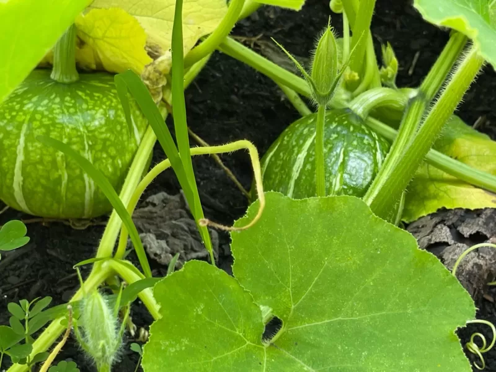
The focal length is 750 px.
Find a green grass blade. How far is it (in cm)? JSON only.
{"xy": [107, 194], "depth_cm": 52.1}
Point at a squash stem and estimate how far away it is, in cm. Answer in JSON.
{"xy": [417, 111], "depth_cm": 67.2}
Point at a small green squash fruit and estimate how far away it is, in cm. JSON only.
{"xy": [340, 156], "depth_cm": 66.3}
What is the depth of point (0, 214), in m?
0.709
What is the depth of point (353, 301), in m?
0.491
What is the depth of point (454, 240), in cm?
65.2
